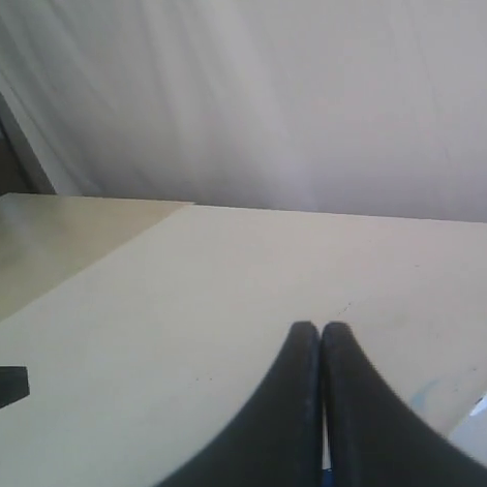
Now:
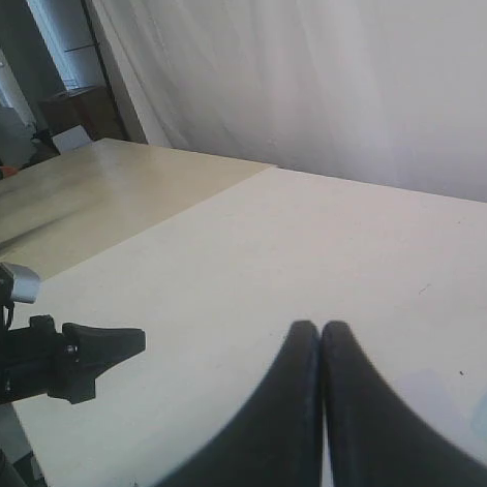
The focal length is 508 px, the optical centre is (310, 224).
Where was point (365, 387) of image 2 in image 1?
on the gripper
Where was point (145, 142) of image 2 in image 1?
[53, 192]
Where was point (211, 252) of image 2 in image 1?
[130, 301]
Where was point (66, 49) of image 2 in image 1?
out of view
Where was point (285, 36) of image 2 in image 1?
[186, 75]
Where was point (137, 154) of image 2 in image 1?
[44, 206]
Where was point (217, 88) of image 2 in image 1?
[123, 131]
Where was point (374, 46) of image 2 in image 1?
[274, 78]
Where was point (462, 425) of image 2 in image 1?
hidden
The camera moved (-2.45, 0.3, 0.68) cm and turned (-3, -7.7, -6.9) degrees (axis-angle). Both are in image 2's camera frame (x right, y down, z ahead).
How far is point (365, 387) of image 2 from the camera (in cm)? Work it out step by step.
Match in image 1: it moves with the camera, so can't triangulate
Estimated depth ~ 8.7 cm
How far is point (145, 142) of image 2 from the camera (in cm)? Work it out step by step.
Match in image 1: (53, 192)
Lens distortion: small
Corrected for the turn = (53, 192) rotated by (3, 7.7, 6.9) degrees = (139, 142)
Disparity in x = 139 - 145 = -6 px, too small to triangulate
Estimated depth ~ 255.7 cm
